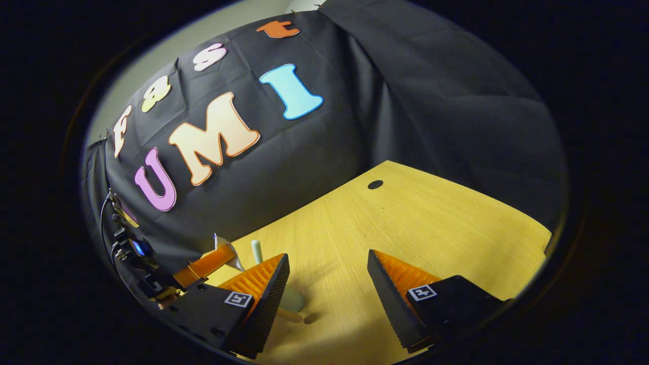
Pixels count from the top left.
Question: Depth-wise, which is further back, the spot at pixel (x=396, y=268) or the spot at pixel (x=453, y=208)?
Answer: the spot at pixel (x=453, y=208)

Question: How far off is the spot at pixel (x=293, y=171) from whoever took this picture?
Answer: approximately 0.593 m

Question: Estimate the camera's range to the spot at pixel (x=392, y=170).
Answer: approximately 0.514 m

